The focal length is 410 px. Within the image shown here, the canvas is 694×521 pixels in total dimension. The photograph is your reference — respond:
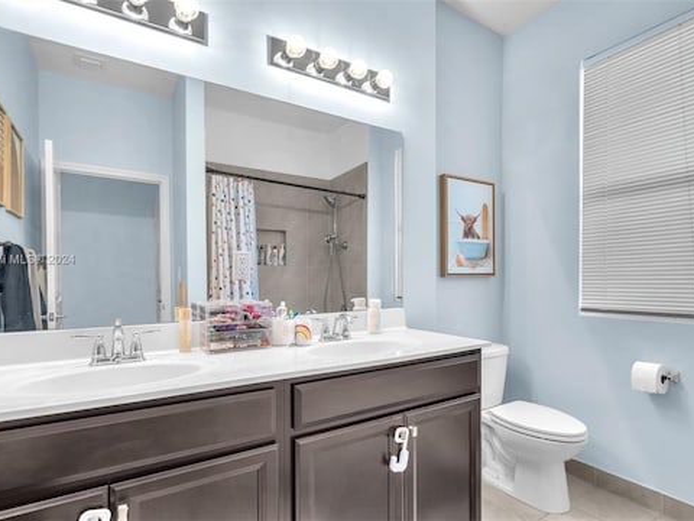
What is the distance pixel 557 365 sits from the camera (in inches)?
92.3

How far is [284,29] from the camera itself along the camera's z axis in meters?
1.81

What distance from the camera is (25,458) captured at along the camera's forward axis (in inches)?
33.9

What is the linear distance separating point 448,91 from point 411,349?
5.44ft

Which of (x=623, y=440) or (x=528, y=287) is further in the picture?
(x=528, y=287)

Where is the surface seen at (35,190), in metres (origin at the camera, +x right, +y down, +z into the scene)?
(-1.01, -0.23, 1.33)

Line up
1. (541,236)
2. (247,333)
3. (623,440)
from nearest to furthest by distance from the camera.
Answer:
(247,333)
(623,440)
(541,236)

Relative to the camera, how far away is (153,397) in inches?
38.4

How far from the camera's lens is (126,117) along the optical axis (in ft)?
4.85

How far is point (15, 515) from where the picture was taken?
0.85 meters

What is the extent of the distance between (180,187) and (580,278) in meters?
2.08

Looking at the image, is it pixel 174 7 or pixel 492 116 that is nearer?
pixel 174 7

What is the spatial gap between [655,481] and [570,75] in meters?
2.14

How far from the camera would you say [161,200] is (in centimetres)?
154

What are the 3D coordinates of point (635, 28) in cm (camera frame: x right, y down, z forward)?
(144, -116, 201)

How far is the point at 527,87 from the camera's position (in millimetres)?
2507

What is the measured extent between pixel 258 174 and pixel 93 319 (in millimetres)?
837

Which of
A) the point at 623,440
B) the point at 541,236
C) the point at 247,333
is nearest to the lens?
the point at 247,333

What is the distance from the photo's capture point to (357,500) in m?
1.31

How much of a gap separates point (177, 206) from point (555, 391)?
225cm

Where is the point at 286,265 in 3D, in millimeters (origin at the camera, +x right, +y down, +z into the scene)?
(-265, 23, 1806)

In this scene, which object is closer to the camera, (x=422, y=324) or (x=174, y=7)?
(x=174, y=7)

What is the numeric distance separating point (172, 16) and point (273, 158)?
63cm
